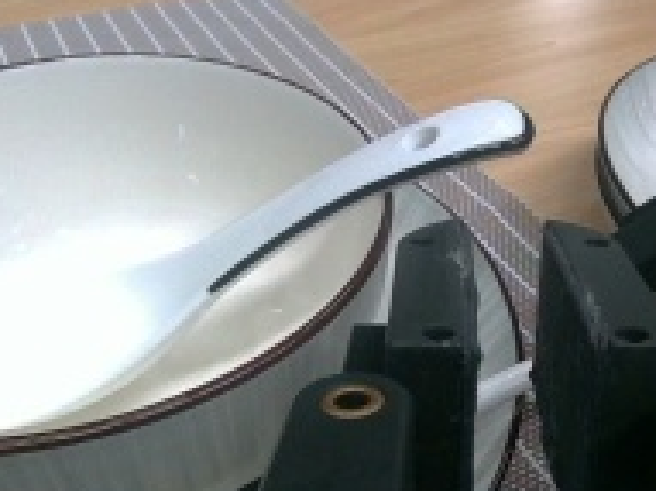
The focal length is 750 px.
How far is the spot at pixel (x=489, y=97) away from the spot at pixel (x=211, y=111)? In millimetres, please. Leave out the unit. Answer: 173
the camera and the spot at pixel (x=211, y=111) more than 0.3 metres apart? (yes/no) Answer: No
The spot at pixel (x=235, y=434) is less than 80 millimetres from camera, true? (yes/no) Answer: No
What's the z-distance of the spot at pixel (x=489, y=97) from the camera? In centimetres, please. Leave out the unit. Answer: 32.4
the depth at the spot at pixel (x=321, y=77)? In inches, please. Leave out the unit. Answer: 13.3
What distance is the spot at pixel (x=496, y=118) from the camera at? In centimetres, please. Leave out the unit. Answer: 14.0
